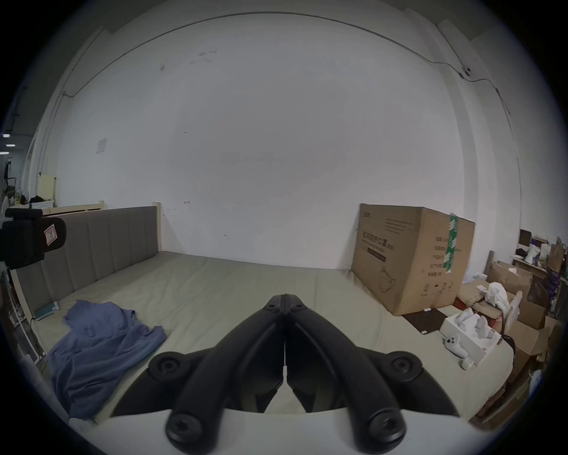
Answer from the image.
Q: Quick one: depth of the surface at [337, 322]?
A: Roughly 56.6cm.
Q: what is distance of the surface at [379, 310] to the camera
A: Approximately 63.6cm.
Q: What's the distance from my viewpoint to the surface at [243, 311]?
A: Approximately 59.5cm.
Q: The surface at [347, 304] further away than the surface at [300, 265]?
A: No
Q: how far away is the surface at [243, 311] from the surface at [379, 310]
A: That's roughly 60.4cm.
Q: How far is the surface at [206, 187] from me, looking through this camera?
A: Maybe 108.2cm.
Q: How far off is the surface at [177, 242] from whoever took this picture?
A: It's roughly 113.0cm from the lens.
